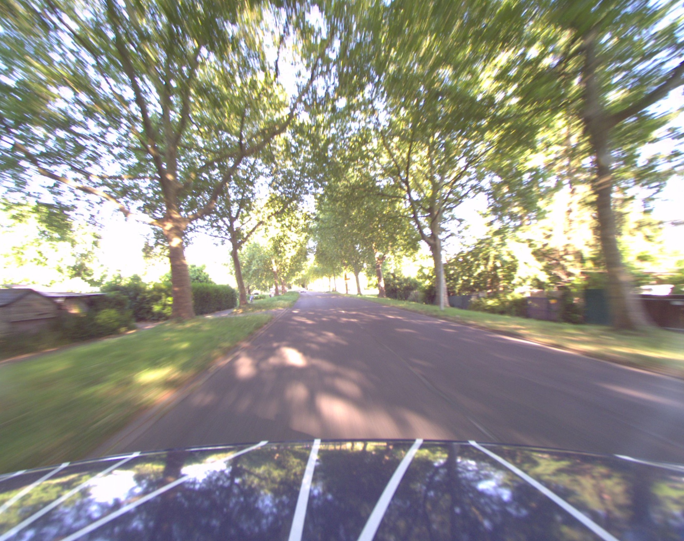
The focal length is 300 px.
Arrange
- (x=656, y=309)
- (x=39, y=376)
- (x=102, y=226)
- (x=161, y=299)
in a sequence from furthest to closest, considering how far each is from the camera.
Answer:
(x=161, y=299), (x=102, y=226), (x=656, y=309), (x=39, y=376)

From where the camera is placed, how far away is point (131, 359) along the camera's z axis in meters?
6.17

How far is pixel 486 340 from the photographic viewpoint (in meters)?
8.86

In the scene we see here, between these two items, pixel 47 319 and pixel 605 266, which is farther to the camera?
pixel 47 319

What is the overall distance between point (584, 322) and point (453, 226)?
9.45 m

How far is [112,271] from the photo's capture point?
2407cm

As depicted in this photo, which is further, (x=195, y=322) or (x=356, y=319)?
(x=356, y=319)

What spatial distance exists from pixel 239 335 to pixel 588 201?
1381cm

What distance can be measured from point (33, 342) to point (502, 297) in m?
26.5

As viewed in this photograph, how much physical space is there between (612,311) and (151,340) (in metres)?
12.3

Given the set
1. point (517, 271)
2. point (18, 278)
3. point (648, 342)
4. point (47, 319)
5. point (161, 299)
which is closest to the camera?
point (648, 342)

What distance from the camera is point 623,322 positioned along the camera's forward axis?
8.08 meters

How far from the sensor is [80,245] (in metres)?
44.9

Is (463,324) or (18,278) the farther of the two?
(18,278)

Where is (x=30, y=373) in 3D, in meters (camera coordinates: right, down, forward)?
(-6.16, 2.02, 5.32)

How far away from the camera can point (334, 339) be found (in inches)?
375

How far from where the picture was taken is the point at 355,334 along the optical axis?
34.6 feet

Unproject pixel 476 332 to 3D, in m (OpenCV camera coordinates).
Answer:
(4.49, 2.12, 10.50)

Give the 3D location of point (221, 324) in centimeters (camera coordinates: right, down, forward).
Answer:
(-504, 223, 1192)

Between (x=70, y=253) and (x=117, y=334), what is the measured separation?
39962 mm

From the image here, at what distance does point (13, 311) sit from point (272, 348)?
10362mm

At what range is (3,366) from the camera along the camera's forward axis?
8641 millimetres

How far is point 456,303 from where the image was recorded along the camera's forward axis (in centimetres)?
3108
